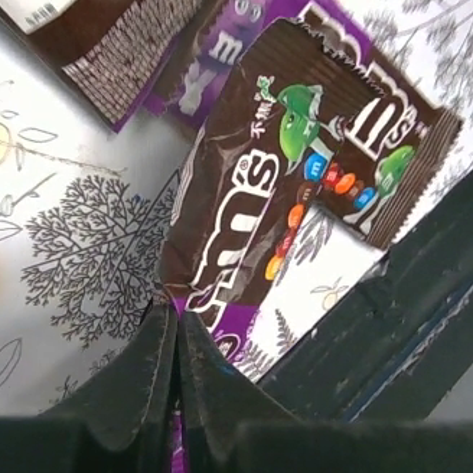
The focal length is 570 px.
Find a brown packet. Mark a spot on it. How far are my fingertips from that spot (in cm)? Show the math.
Where the fingertips would meet: pixel (176, 321), depth: about 14.9 cm
Brown packet: pixel (255, 165), depth: about 13.6 cm
Ahead = object depth - fingertip depth = 13.6 - 14.9 = -1.3 cm
Right of the fingertips: about 1.9 cm
Down from the fingertips: about -3.9 cm
Distance = sqrt(ahead^2 + right^2 + down^2) = sqrt((-1.3)^2 + 1.9^2 + (-3.9)^2) = 4.5 cm
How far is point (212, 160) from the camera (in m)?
0.132
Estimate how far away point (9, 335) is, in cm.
16.7
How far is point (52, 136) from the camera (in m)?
0.156
